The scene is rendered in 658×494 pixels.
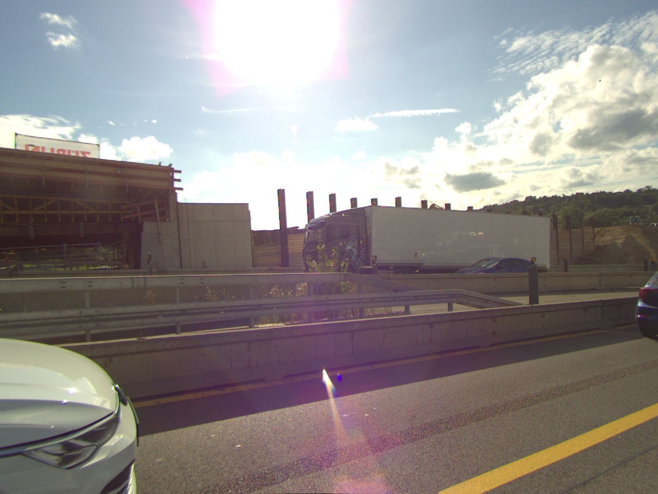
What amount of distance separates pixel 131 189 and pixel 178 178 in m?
2.65

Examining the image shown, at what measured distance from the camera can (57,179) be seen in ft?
62.8

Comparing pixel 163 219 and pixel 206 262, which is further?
pixel 206 262

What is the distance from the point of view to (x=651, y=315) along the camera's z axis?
747cm

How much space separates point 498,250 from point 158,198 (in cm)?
2036

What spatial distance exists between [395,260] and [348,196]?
940cm

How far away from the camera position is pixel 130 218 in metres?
24.6

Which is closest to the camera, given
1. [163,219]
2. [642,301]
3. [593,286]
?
[642,301]

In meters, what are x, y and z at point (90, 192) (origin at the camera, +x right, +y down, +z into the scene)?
(-13.35, -2.95, 22.16)

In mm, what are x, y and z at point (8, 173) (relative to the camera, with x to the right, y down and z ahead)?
(-14540, -3184, 17841)

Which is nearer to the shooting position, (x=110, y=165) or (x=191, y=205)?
(x=110, y=165)

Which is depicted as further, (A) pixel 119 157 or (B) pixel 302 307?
(A) pixel 119 157

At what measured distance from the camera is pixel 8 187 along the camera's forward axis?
20139 mm

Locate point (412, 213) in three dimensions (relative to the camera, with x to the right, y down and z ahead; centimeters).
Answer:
(456, -177, 2241)

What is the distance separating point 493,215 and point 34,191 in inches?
991

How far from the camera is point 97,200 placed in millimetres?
23870

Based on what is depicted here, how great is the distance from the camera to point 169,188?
72.5 ft

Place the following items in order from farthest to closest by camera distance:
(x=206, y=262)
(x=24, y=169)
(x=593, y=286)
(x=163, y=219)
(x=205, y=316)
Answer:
(x=206, y=262) > (x=163, y=219) > (x=593, y=286) > (x=24, y=169) > (x=205, y=316)

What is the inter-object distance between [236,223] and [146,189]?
590 centimetres

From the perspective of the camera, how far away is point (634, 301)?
7.83m

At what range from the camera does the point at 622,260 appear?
45.5 m

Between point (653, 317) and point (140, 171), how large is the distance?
21.5 m

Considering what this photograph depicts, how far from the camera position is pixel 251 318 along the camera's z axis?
7.54 m
